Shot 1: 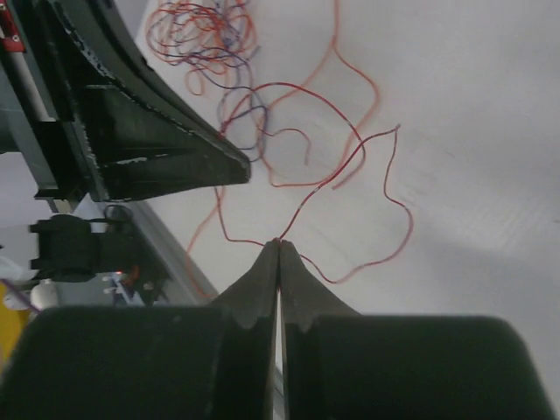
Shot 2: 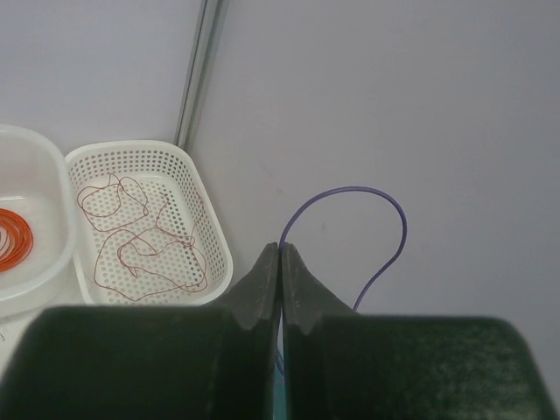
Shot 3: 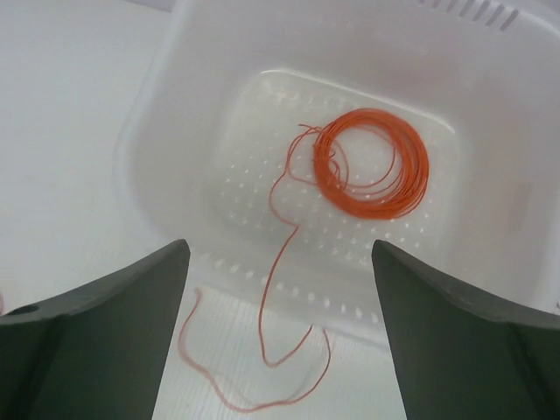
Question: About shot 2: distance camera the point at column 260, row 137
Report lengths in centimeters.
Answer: 49.8

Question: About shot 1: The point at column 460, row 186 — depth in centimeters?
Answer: 26.8

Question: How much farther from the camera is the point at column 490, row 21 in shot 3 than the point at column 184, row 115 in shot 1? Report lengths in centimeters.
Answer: 10.6

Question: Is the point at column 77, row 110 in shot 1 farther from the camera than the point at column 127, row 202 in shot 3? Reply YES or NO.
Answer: NO

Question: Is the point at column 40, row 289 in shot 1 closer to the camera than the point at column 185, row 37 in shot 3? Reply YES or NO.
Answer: NO

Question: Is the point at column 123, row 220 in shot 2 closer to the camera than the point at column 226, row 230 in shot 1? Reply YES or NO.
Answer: NO

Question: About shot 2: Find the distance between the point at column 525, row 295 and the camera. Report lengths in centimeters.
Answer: 24.0

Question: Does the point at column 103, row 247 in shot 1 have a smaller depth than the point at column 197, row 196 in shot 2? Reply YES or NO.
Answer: YES

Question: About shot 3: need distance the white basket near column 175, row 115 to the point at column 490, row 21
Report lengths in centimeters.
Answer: 28.0

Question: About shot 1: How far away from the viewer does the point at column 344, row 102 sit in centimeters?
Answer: 34.0

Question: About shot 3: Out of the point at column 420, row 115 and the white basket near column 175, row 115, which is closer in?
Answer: white basket near column 175, row 115

